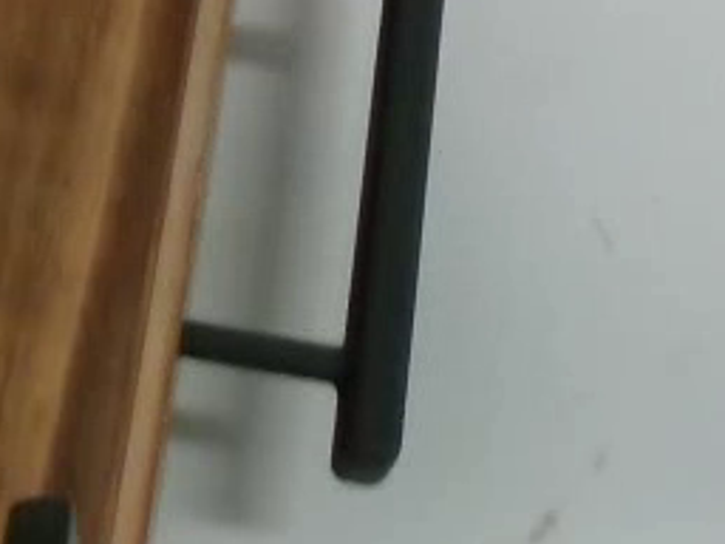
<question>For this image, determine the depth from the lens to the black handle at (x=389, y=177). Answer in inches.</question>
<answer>The depth is 17.2 in.</answer>
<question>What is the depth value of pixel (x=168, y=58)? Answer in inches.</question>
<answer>About 13.9 in from the camera.</answer>
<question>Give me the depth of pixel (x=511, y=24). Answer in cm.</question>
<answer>That's 53.5 cm.</answer>
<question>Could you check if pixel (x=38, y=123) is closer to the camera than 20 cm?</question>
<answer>no</answer>
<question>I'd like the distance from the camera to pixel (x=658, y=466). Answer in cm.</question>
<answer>Roughly 47.4 cm from the viewpoint.</answer>
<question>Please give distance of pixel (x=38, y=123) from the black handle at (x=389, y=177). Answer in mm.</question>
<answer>Looks like 119 mm.</answer>
